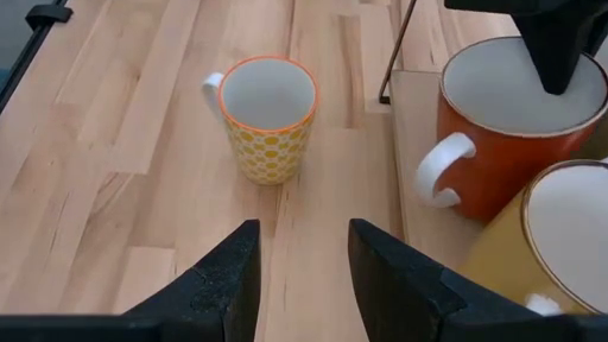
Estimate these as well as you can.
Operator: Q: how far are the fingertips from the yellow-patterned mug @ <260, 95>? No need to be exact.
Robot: 27 centimetres
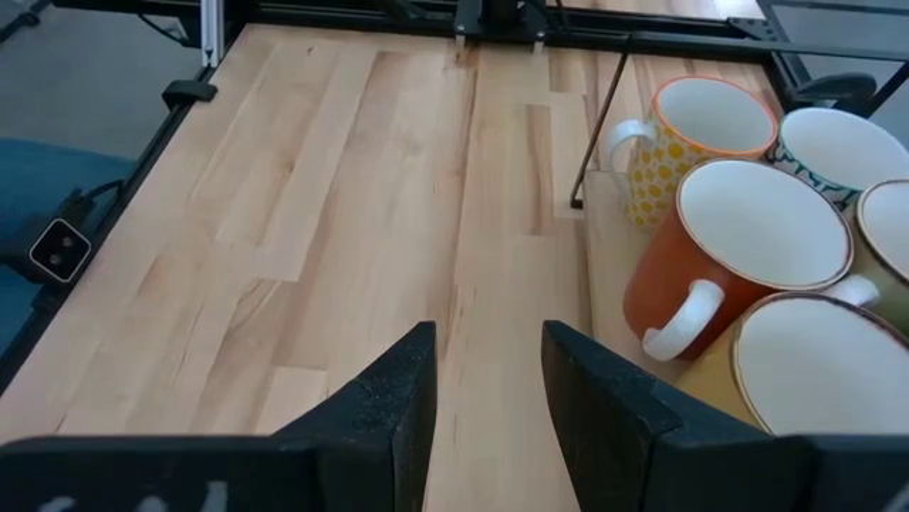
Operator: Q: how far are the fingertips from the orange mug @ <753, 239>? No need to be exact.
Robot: 21 centimetres
